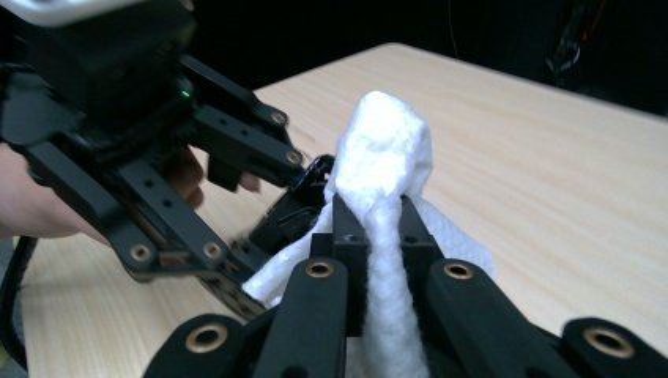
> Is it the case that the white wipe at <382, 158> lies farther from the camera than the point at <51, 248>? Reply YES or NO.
NO.
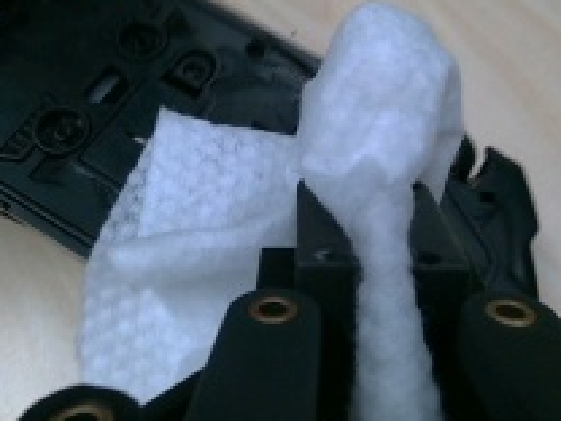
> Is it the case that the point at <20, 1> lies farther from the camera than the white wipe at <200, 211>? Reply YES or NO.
YES.
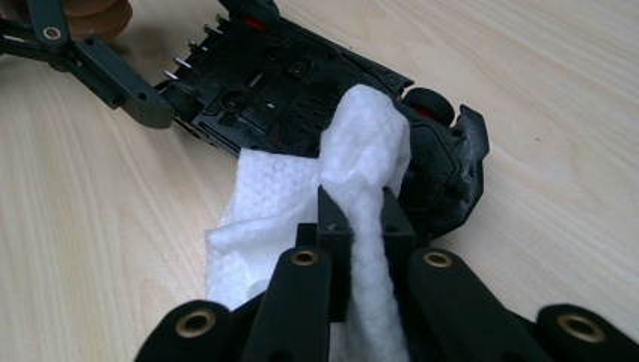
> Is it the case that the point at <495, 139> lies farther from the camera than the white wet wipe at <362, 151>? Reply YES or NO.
YES.
